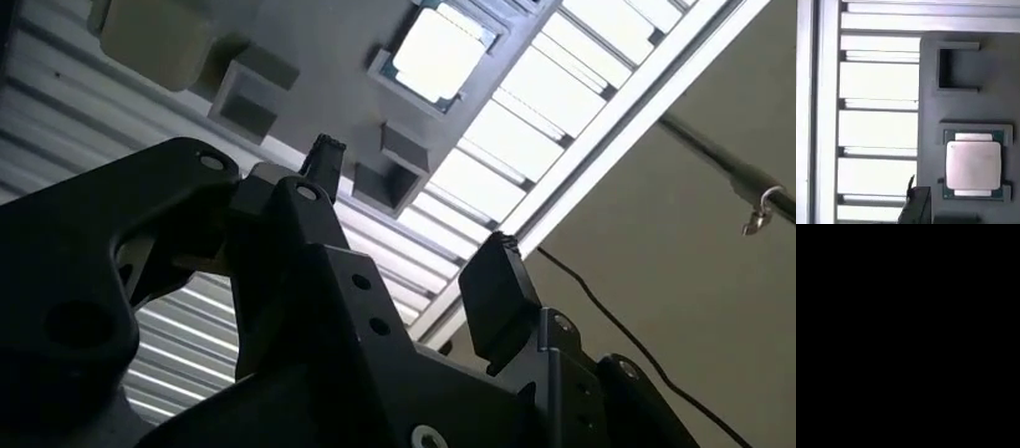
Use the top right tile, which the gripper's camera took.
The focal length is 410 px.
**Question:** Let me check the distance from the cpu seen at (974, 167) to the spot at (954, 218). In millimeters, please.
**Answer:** 49 mm

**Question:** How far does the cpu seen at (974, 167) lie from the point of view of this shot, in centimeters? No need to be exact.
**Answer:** 32 cm

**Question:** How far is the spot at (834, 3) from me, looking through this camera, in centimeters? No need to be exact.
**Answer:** 34 cm

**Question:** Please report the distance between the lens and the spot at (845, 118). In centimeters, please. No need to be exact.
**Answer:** 35 cm

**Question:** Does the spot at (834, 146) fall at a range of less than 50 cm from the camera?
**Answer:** yes

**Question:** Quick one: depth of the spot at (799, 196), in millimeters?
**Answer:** 362 mm

